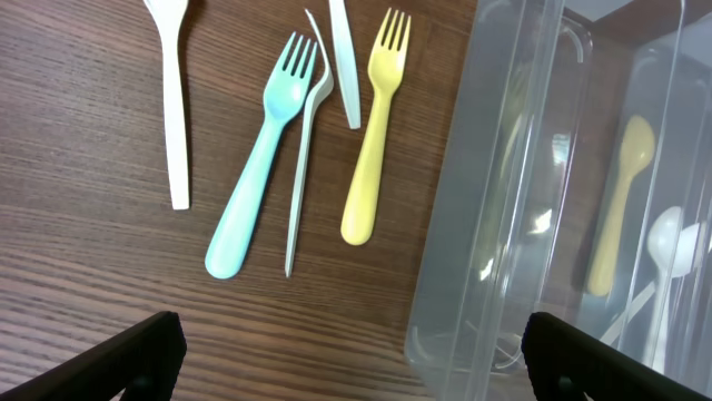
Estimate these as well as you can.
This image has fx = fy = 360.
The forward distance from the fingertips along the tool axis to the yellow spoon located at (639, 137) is 9.1 in.
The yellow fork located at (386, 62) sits 8.0 in from the gripper's fingertips.
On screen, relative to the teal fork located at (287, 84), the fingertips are lower.
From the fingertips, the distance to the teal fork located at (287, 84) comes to 7.1 in.
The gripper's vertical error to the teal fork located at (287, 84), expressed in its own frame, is 1.5 in up.
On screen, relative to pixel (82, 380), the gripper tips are higher.
